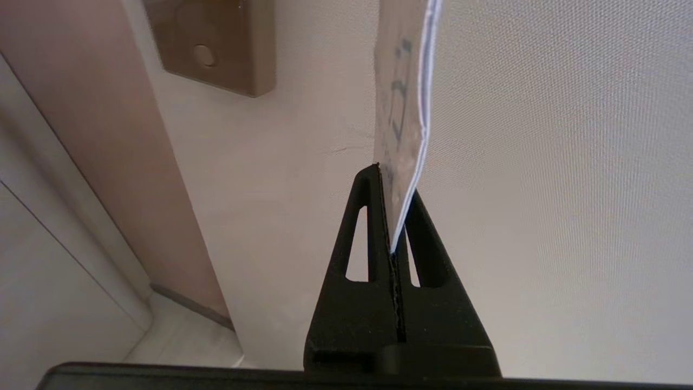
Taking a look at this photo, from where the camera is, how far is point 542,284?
27.9 centimetres

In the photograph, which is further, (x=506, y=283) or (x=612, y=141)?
(x=506, y=283)

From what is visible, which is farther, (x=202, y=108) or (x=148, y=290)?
(x=148, y=290)

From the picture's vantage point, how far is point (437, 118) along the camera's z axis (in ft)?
0.663

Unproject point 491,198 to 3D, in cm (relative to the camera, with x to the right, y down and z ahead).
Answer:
(9.6, 0.1, 23.2)

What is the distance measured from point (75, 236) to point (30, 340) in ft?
0.598

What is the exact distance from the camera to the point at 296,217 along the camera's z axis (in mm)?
322

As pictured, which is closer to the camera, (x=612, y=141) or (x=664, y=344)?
(x=612, y=141)

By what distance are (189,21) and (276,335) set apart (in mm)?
547

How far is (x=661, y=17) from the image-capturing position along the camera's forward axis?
0.451ft

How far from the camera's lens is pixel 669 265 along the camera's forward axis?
225 millimetres

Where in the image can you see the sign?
(400, 98)

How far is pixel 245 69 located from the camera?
194mm

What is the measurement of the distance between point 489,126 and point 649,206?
105 mm

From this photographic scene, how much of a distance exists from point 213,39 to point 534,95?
0.171m

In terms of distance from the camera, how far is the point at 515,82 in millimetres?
173

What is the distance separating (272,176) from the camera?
0.948 feet

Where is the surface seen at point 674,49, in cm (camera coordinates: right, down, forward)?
(13.6, -6.1, 14.4)
